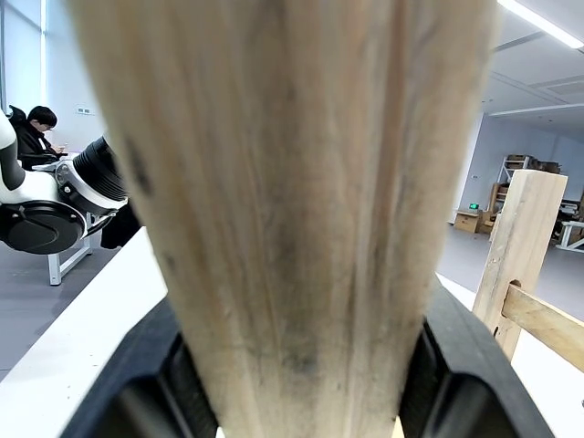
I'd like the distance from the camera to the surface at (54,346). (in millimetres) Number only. 319
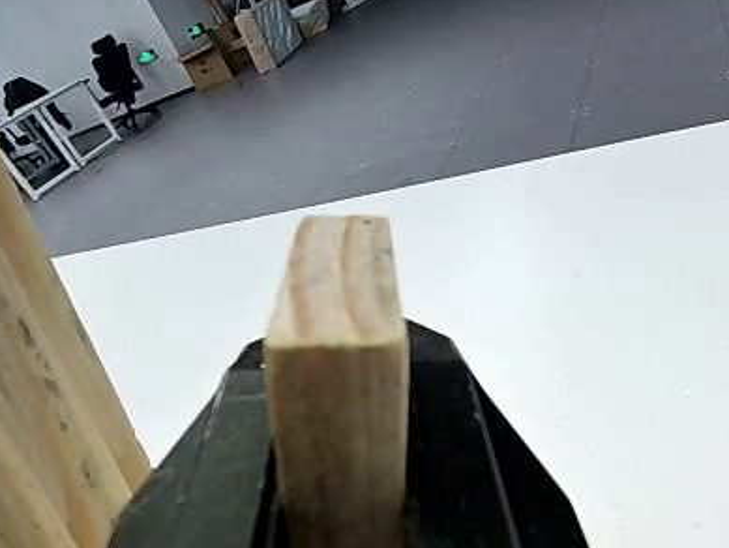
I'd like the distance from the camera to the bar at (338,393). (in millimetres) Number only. 54
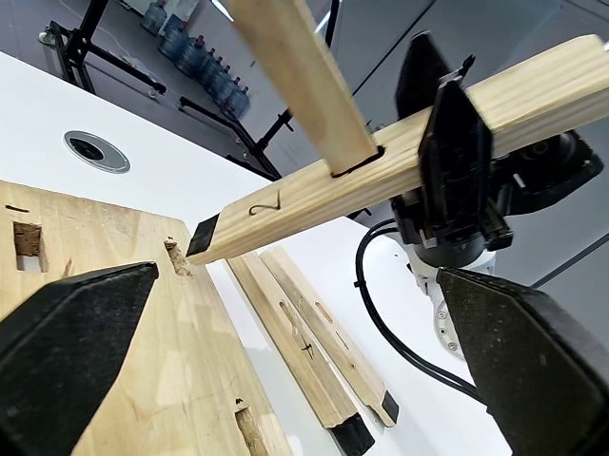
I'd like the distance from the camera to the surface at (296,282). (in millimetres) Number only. 348
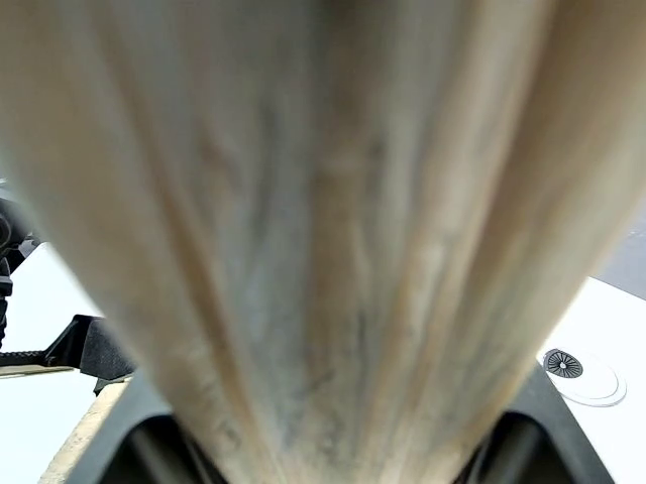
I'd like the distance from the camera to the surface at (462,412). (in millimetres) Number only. 64
